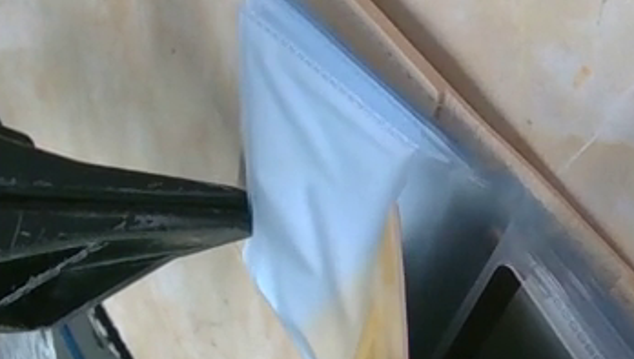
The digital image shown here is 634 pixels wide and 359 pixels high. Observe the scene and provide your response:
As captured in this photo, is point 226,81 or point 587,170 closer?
point 587,170

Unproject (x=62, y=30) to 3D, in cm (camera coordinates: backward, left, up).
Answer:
(-34.1, 10.0, 5.8)

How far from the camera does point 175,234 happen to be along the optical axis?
0.20 meters

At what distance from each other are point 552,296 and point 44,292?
15.8 cm

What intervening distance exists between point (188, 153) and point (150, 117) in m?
0.03

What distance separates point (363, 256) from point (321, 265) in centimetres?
2.0

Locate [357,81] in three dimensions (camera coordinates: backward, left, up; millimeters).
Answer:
(-145, -8, 17)

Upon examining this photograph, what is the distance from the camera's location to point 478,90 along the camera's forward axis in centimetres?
13.5

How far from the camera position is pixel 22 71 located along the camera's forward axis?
42.2 centimetres

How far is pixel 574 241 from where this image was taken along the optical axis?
0.396ft

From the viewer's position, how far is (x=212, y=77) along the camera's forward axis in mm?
228

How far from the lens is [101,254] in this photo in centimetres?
21.7

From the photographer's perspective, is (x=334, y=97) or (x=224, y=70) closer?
(x=334, y=97)

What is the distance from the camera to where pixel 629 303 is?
11.3 centimetres

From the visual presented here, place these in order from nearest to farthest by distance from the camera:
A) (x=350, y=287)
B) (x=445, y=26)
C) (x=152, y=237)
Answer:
(x=445, y=26) < (x=350, y=287) < (x=152, y=237)

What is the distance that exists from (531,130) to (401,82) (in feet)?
0.09

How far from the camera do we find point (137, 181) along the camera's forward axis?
0.663ft

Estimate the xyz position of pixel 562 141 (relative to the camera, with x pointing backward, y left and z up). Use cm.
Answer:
(-12.1, -3.8, 0.6)

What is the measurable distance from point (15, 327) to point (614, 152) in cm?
18.3

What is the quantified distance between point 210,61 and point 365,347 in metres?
0.10

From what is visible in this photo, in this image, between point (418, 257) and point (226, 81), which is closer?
point (418, 257)

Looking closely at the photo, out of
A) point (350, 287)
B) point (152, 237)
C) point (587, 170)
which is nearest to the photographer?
point (587, 170)

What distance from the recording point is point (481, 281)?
13.6cm
